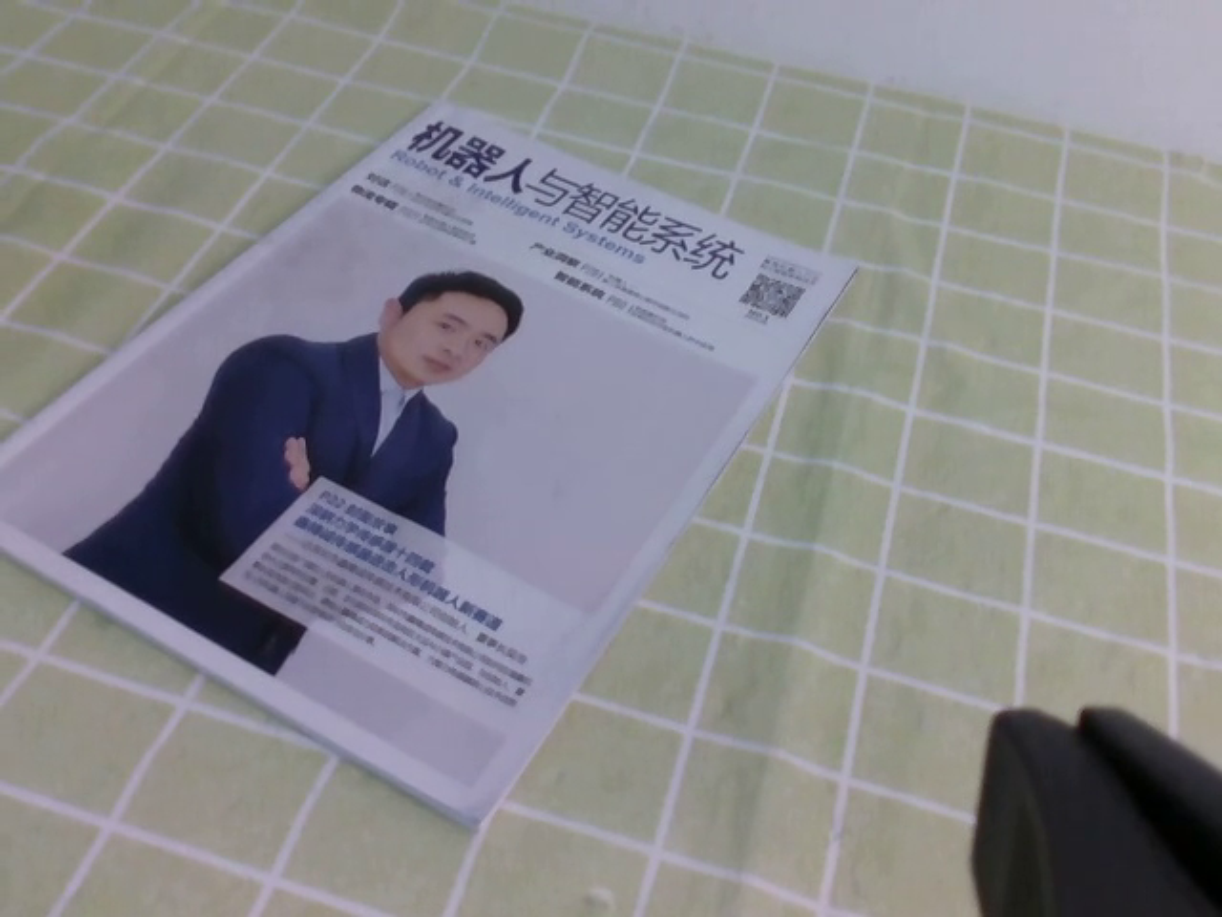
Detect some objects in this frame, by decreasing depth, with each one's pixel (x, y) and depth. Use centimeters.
1. green checkered tablecloth: [991, 480], 42.0 cm
2. magazine: [398, 476], 39.9 cm

